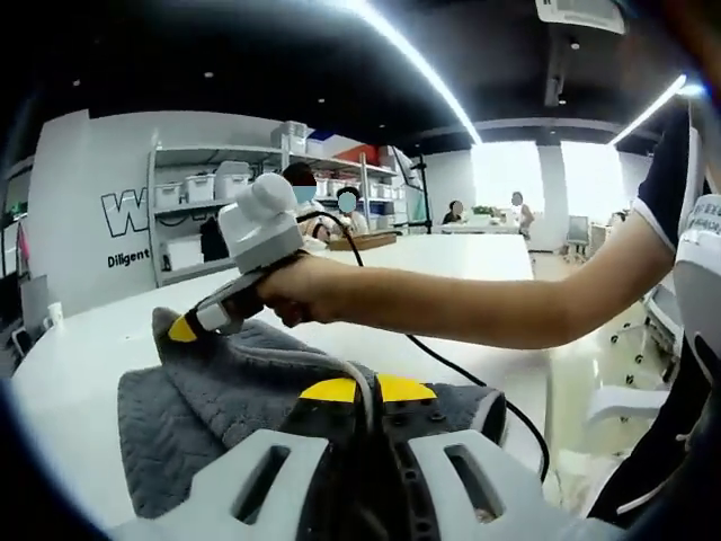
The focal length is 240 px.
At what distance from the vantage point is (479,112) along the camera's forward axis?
11.963 ft

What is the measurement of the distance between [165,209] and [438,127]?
4870 mm

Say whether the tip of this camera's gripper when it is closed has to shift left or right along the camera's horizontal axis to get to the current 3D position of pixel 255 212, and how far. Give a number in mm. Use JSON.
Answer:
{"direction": "left", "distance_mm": 90}

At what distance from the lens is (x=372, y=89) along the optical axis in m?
2.645

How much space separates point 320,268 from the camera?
18.7 cm

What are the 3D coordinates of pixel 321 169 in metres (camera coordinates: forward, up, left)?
(3.450, 1.538, 0.676)

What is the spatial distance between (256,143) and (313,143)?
796mm

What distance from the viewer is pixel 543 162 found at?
12.643 ft

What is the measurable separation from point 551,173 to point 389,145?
12.281 feet

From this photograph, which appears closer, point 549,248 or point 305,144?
point 305,144

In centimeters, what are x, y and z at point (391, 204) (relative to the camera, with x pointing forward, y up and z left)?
(459.2, 127.3, -50.9)

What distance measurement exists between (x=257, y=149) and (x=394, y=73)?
195.7 cm

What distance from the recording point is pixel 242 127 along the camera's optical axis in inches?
96.62

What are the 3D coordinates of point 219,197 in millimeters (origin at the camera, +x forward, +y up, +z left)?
(1959, 698, 1425)

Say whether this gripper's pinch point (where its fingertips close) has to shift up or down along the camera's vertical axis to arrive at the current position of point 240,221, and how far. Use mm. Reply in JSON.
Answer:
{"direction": "up", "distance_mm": 92}

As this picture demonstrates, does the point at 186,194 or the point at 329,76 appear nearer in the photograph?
the point at 186,194

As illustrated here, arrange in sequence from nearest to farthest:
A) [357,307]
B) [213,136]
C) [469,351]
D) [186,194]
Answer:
[357,307]
[469,351]
[186,194]
[213,136]

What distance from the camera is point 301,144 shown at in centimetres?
267.1

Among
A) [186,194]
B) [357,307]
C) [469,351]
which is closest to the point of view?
[357,307]

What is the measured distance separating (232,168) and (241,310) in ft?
7.874

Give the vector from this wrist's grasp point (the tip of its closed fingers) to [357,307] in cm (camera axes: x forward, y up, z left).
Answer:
(5.7, 2.2, 0.3)

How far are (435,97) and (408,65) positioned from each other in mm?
1040

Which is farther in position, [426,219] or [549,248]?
[549,248]

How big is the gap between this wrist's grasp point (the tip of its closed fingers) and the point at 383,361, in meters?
0.145

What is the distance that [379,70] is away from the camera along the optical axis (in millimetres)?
2201

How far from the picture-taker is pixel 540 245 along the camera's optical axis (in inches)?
167.61

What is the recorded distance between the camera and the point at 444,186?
5.285 metres
